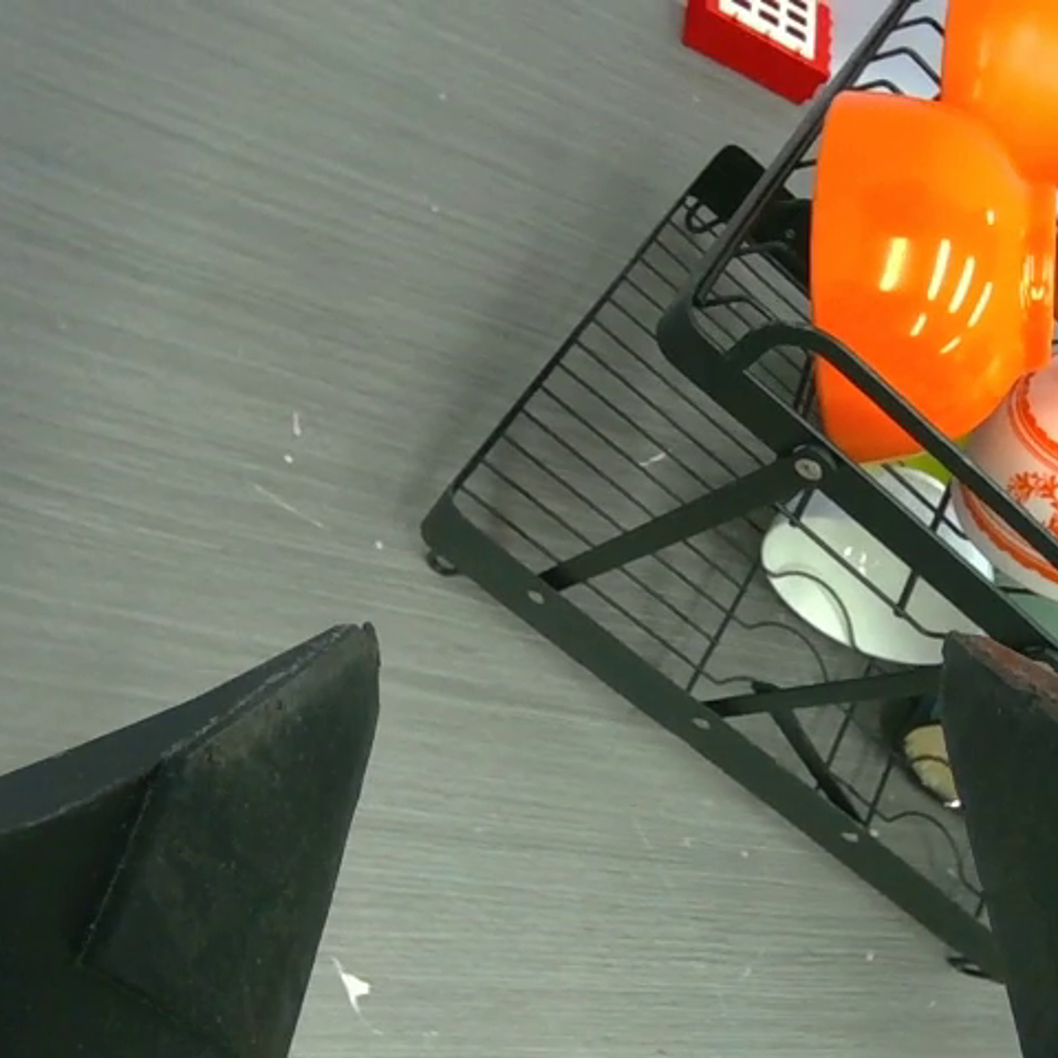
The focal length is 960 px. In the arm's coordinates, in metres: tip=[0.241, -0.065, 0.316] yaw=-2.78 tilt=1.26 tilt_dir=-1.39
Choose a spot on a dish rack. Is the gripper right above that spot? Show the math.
Dish rack: at (655, 450)
Spot straight below the gripper: (314, 788)
Offset right in the image ≈ 0.158 m
Offset up in the image ≈ 0.185 m
Image right, in the arm's axes = (cos(yaw), sin(yaw)) = (cos(-2.78), sin(-2.78)) = (-0.935, -0.354)
Image up, in the arm's axes = (-sin(yaw), cos(yaw)) = (0.354, -0.935)
Move = offset right * image right + offset up * image up = 0.158 * (-0.935, -0.354) + 0.185 * (0.354, -0.935) = (-0.082, -0.229) m
New position = tip + move = (0.241, -0.065) + (-0.082, -0.229) = (0.159, -0.294) m
Distance to move = sqrt((-0.082)^2 + (-0.229)^2) = 0.243 m
Lined up (within 0.02 m)? 0.243 >= 0.02, so no
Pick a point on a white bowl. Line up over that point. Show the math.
White bowl: at (838, 574)
Spot straight below the gripper: (314, 788)
Offset right in the image ≈ 0.253 m
Offset up in the image ≈ 0.119 m
Image right, in the arm's axes = (cos(yaw), sin(yaw)) = (cos(-2.78), sin(-2.78)) = (-0.935, -0.354)
Image up, in the arm's axes = (-sin(yaw), cos(yaw)) = (0.354, -0.935)
Move = offset right * image right + offset up * image up = 0.253 * (-0.935, -0.354) + 0.119 * (0.354, -0.935) = (-0.194, -0.201) m
New position = tip + move = (0.241, -0.065) + (-0.194, -0.201) = (0.047, -0.266) m
Distance to move = sqrt((-0.194)^2 + (-0.201)^2) = 0.279 m
Already lined up (within 0.02 m)? 0.279 >= 0.02, so no
